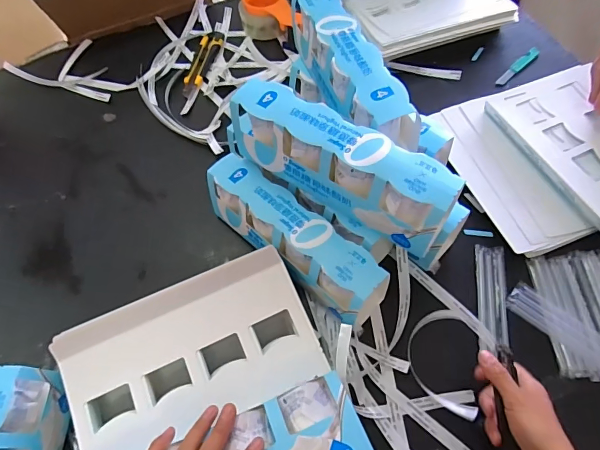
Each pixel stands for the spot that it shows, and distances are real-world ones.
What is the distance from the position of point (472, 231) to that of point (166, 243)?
44.7cm

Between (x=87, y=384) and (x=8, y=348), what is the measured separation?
7.18 inches

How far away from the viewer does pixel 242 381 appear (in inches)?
17.00

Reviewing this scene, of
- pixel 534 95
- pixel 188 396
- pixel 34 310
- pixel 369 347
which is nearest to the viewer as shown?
pixel 188 396

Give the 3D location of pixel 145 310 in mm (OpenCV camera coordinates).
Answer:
(-179, 99, 472)

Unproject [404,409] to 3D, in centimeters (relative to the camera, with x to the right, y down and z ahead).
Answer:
(12.3, 21.7, 46.9)

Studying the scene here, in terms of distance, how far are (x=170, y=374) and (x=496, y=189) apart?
1.659 ft

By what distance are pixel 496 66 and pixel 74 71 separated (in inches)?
31.14

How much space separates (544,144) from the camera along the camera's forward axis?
61.3cm

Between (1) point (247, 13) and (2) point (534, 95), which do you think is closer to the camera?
(2) point (534, 95)

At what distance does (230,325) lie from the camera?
0.472 metres

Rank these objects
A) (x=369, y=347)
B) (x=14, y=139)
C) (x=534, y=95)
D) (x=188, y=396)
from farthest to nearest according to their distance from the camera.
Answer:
1. (x=14, y=139)
2. (x=534, y=95)
3. (x=369, y=347)
4. (x=188, y=396)

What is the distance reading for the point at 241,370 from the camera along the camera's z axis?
1.467 ft

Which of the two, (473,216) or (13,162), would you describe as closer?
(473,216)

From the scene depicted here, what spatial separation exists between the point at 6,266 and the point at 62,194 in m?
0.133

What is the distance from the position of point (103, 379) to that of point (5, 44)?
842mm

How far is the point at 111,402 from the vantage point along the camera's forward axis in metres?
0.484

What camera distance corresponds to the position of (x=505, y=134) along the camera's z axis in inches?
24.19

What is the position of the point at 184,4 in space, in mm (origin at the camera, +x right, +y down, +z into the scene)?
(-236, -454, 845)

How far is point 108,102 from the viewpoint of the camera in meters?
0.746

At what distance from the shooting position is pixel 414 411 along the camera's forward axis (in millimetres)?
467

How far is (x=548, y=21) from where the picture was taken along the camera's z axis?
1.064 metres

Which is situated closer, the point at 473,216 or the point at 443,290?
the point at 443,290
